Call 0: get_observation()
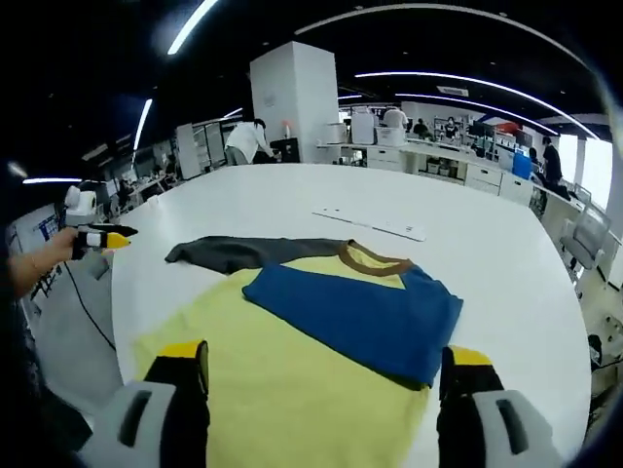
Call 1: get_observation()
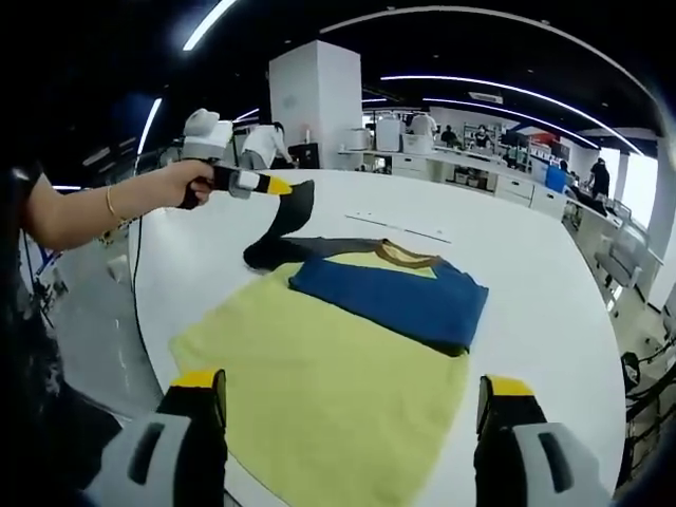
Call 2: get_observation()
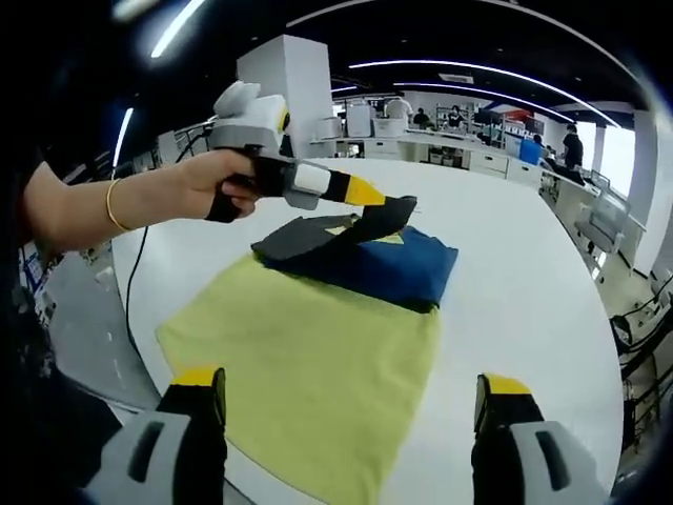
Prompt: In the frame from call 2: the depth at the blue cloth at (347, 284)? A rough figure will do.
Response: 304 mm

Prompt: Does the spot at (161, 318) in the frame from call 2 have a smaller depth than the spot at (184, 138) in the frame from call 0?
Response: Yes

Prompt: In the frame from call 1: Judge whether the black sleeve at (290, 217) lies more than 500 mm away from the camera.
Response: No

